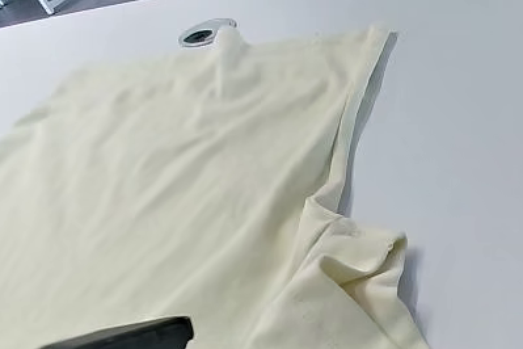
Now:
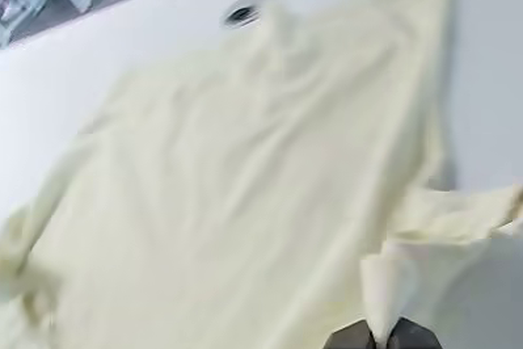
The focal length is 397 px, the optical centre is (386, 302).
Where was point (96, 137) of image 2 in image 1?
[31, 127]
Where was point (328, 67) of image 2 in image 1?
[263, 93]
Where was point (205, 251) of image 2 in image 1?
[108, 242]
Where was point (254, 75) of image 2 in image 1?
[196, 91]
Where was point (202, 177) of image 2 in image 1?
[123, 175]
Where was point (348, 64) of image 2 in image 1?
[281, 94]
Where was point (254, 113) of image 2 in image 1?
[187, 124]
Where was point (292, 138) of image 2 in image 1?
[217, 150]
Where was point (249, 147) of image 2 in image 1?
[175, 153]
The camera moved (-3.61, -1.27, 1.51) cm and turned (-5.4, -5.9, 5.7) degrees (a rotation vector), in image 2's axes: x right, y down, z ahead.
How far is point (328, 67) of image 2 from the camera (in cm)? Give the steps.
Match in image 1: (263, 93)
Lens distortion: small
Corrected for the turn = (263, 93) rotated by (5.4, 5.9, -5.7) degrees = (279, 62)
Shift in x = 279 - 328 = -49 px
Pixels from centre = 279 - 386 = -107 px
Depth = (focal length × move right - pixels from centre × move ahead) / shift = (397 × (-3.61) - (-107) × 1.51) / (-49) = (-1433.17 - (-161.57)) / (-49) = -1271.6 / (-49) = 26.0 cm
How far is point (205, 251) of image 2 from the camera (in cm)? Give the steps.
Match in image 1: (108, 242)
Lens distortion: small
Corrected for the turn = (108, 242) rotated by (5.4, 5.9, -5.7) degrees = (155, 233)
Shift in x = 155 - 205 = -50 px
Pixels from centre = 155 - 386 = -231 px
Depth = (focal length × move right - pixels from centre × move ahead) / shift = (397 × (-3.61) - (-231) × 1.51) / (-50) = (-1433.17 - (-348.81)) / (-50) = -1084.36 / (-50) = 21.7 cm
